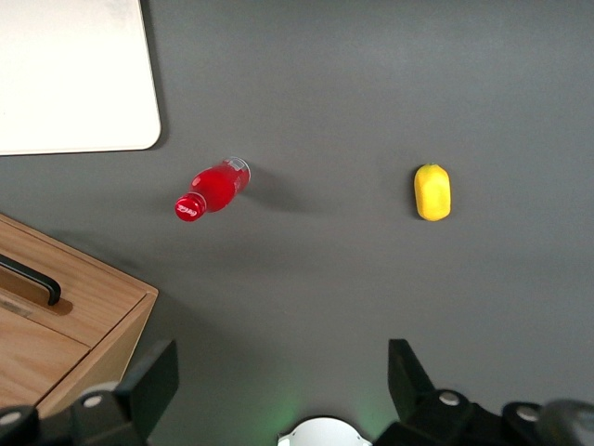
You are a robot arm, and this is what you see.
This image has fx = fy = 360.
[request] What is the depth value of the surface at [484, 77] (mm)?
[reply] That's 473 millimeters.
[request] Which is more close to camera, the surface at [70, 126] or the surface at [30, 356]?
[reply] The surface at [30, 356] is closest.
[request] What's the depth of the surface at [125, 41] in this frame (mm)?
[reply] Around 482 millimeters.
